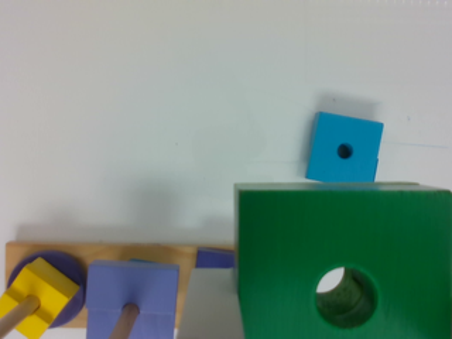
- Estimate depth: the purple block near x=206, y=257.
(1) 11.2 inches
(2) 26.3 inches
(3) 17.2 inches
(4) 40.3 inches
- (3) 17.2 inches
